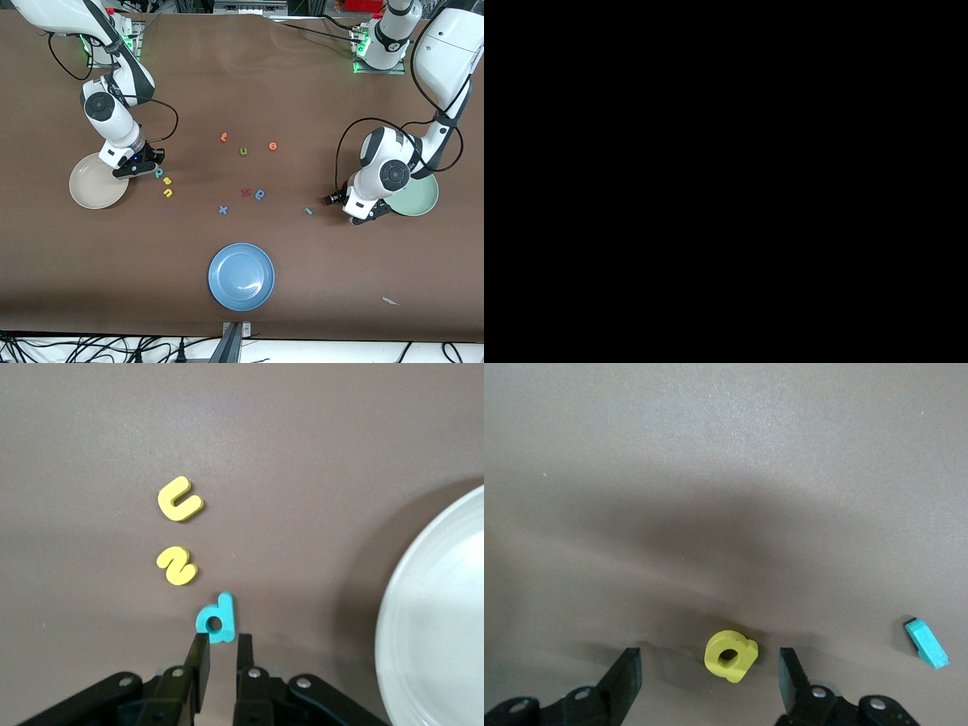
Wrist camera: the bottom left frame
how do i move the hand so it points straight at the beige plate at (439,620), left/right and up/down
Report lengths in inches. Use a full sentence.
The alignment correction needed for the beige plate at (439,620) in the gripper's frame is 5.2 inches right and 0.5 inches up.
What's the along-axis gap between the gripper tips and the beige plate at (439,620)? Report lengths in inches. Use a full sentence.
The approach-axis offset between the TCP and the beige plate at (439,620) is 0.6 inches.
